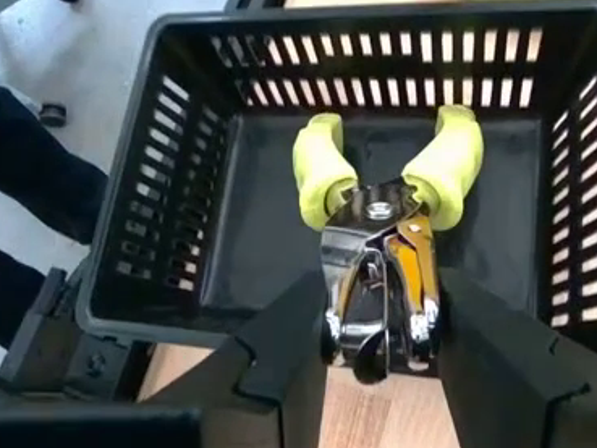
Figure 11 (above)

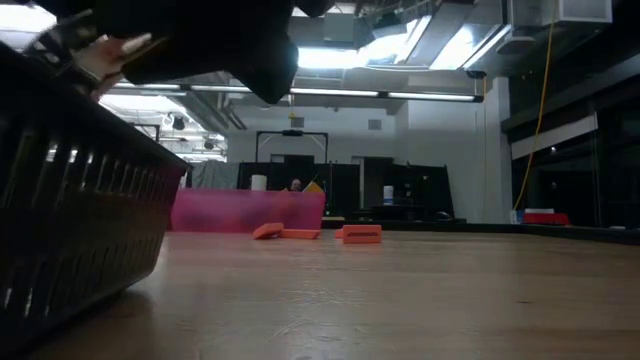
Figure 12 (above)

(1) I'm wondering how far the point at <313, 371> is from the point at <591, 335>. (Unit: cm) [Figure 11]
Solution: 9.3 cm
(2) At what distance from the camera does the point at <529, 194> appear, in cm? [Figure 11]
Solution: 18.4 cm
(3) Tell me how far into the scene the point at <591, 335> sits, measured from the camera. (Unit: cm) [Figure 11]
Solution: 13.4 cm
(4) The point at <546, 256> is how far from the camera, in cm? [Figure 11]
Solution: 17.4 cm
